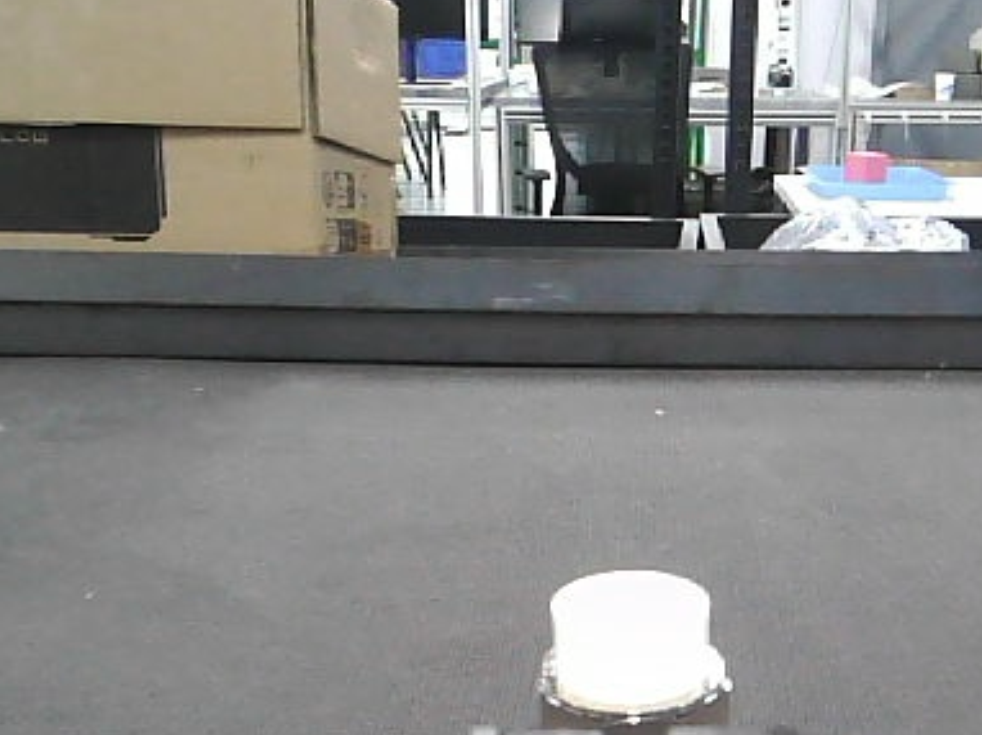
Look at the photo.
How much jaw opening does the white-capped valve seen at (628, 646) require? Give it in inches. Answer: About 1.7 in across.
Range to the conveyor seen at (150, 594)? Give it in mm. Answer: 563 mm.
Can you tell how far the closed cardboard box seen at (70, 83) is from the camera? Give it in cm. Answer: Its depth is about 90.3 cm.
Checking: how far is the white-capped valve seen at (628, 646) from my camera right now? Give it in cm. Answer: Estimated at 31.3 cm.
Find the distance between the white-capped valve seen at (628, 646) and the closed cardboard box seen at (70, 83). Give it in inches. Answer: Roughly 30.7 in.
